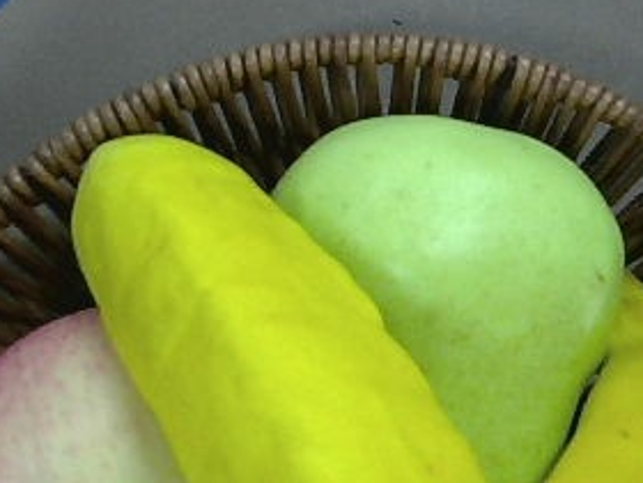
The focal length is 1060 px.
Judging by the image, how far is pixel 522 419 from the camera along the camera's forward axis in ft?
0.656

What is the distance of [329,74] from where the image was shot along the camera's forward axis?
23.4cm

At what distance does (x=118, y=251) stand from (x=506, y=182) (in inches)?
2.89

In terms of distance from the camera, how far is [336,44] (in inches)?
9.13

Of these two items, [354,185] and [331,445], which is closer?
[331,445]

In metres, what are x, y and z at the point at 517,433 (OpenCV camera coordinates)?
(0.037, 0.036, 0.200)

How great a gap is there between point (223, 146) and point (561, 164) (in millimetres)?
76

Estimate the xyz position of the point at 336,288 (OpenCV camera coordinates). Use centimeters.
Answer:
(0.2, 0.7, 16.7)

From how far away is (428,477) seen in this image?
141 mm

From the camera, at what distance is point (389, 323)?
0.196 metres

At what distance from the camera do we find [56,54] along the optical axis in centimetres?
26.9

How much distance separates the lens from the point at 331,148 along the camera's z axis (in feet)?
0.678

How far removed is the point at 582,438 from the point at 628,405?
0.011 metres

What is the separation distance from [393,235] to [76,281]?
8.6 cm

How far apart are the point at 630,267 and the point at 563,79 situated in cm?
5.3

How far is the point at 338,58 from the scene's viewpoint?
0.232 metres

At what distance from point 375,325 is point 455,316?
1.37 inches

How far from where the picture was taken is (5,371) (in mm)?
210

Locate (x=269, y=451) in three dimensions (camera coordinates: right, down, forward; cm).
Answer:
(-0.7, 2.8, 14.5)
